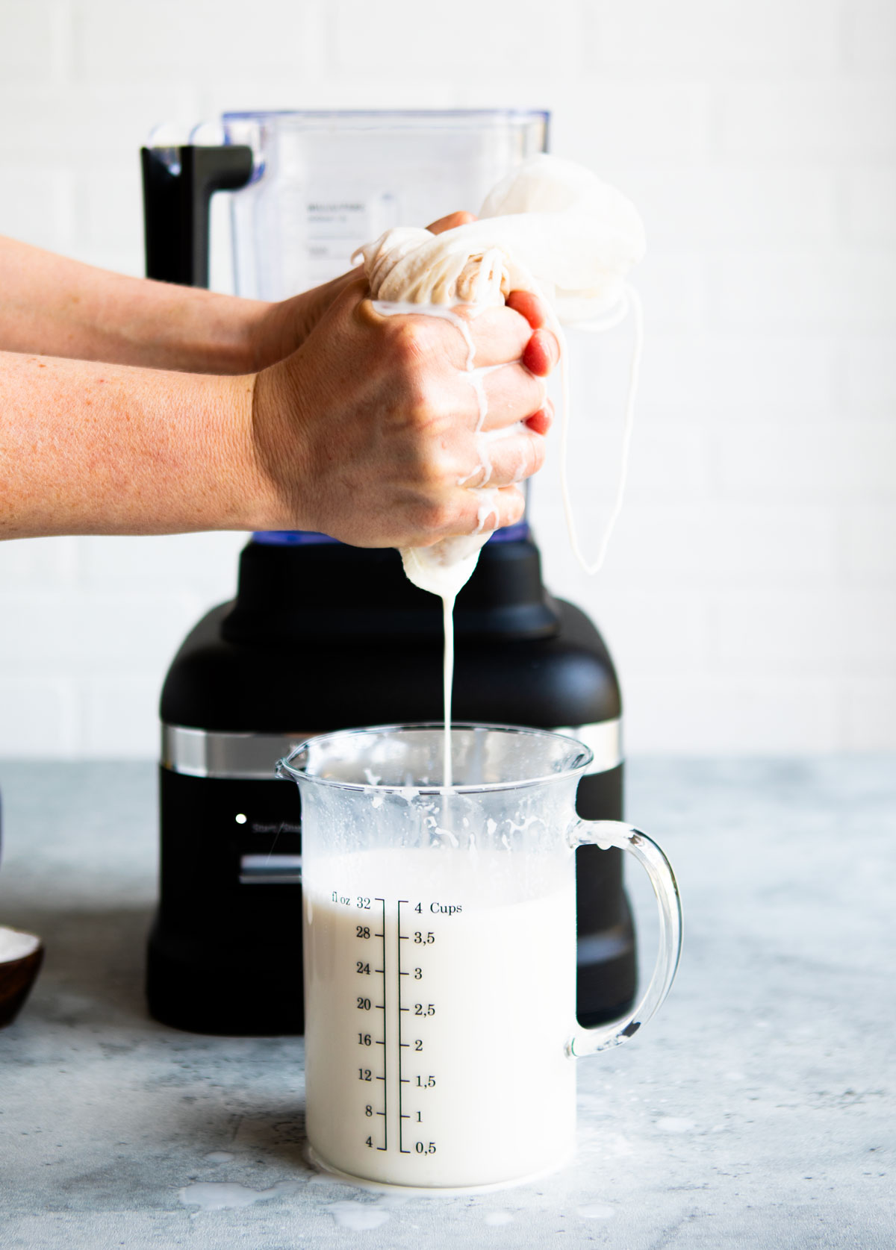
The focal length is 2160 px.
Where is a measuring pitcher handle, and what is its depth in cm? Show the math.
Pixel: (667, 927)
Edge pixels: (632, 1035), (637, 830)
Size in the image = √((637 − 632)² + (1035 − 830)²) = 205 px
Real size ≈ 7.9 cm
Depth = focal length × real size / size in the image = 2160 × 7.9 / 205 = 83.2 cm
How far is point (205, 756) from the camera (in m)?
0.984
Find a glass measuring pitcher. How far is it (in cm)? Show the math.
Pixel: (451, 950)
Edge pixels: (447, 1186), (455, 725)
Size in the image = √((455 − 447)² + (1186 − 725)²) = 461 px
Real size ≈ 17.5 cm
Depth = focal length × real size / size in the image = 2160 × 17.5 / 461 = 82.0 cm
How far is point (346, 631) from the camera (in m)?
1.002
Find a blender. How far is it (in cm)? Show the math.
Pixel: (342, 598)
Edge pixels: (298, 1029), (342, 116)
Size in the image = √((342 − 298)² + (1029 − 116)²) = 914 px
Real size ≈ 42.1 cm
Depth = focal length × real size / size in the image = 2160 × 42.1 / 914 = 99.5 cm
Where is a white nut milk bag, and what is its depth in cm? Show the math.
Pixel: (496, 261)
Edge pixels: (424, 588), (555, 160)
Size in the image = √((555 − 424)² + (588 − 160)²) = 448 px
Real size ≈ 18.0 cm
Depth = focal length × real size / size in the image = 2160 × 18.0 / 448 = 86.8 cm
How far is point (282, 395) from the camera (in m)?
0.832
